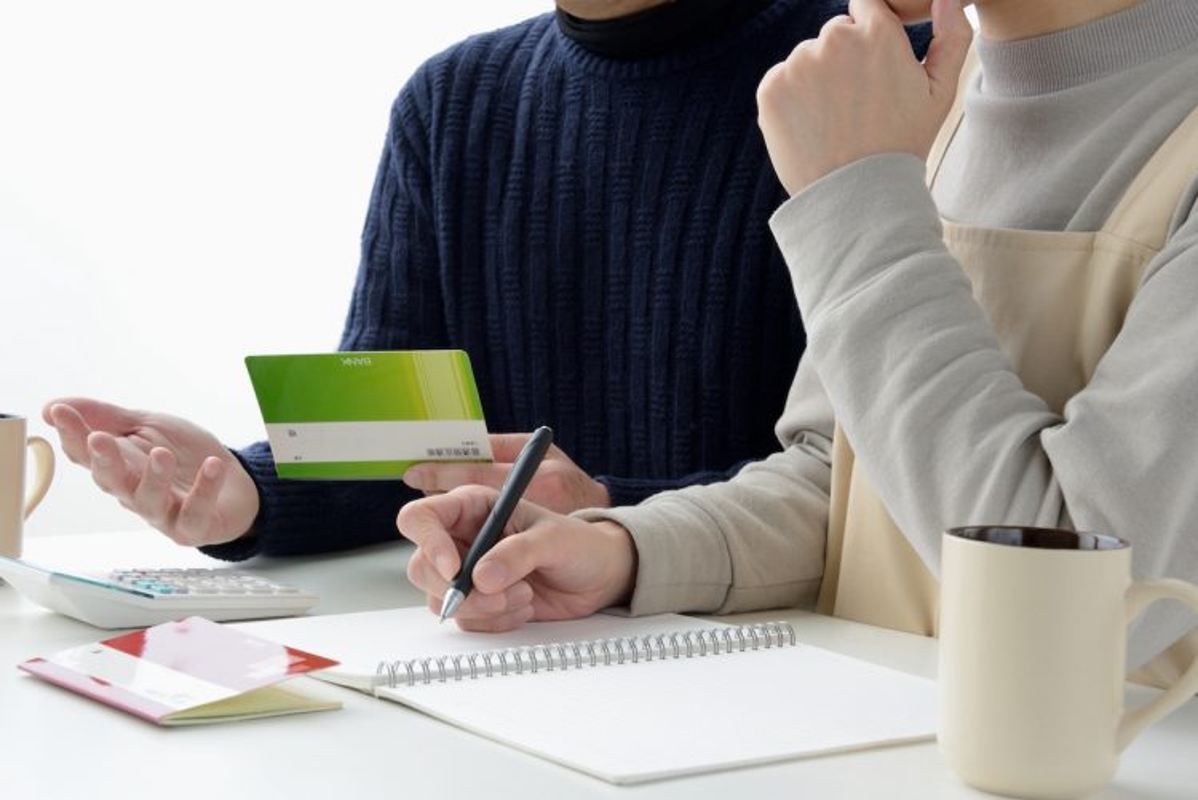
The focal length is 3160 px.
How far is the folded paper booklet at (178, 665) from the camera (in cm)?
161.5
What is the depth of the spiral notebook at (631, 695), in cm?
162.3
